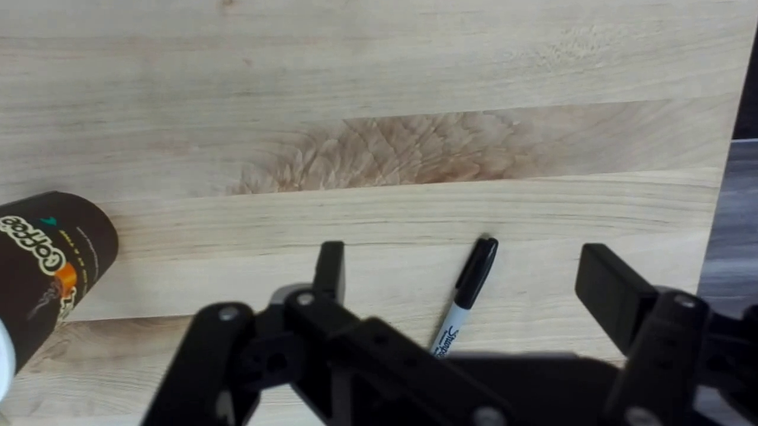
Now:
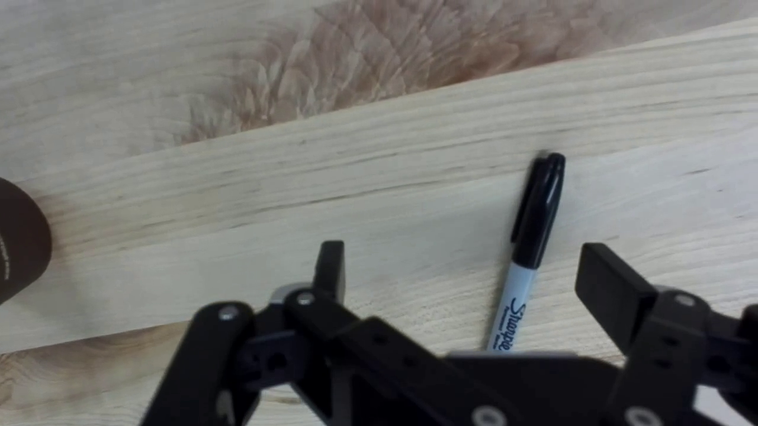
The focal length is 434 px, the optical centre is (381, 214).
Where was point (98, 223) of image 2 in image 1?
[157, 240]
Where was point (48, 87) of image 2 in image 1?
[134, 141]
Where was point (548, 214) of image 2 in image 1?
[483, 273]
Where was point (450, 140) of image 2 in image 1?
[424, 218]
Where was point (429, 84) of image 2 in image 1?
[416, 180]
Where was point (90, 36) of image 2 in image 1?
[173, 111]
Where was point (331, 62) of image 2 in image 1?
[350, 156]
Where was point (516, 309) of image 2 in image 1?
[452, 332]
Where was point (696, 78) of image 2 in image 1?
[589, 203]
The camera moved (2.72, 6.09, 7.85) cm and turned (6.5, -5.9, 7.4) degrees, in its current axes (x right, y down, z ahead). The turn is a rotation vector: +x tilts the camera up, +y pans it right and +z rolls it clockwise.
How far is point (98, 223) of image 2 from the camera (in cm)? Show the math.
Same point in image 1: (157, 240)
Lens distortion: small
With the camera's turn undone = (157, 240) rotated by (-6.5, 5.9, -7.4) degrees = (216, 313)
Shift in x = 216 - 98 = 118 px
Pixels from centre = 216 - 381 = -165 px
Depth = (focal length * move right - pixels from centre * move ahead) / shift = (434 * 2.72 - (-165) * 7.85) / 118 = (1180.48 - (-1295.25)) / 118 = 2475.73 / 118 = 21.0 cm
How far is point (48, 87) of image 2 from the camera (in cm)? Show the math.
Same point in image 1: (134, 141)
Lens distortion: small
With the camera's turn undone = (134, 141) rotated by (-6.5, 5.9, -7.4) degrees = (188, 221)
Shift in x = 188 - 48 = 140 px
Pixels from centre = 188 - 381 = -193 px
Depth = (focal length * move right - pixels from centre * move ahead) / shift = (434 * 2.72 - (-193) * 7.85) / 140 = (1180.48 - (-1515.05)) / 140 = 2695.53 / 140 = 19.3 cm
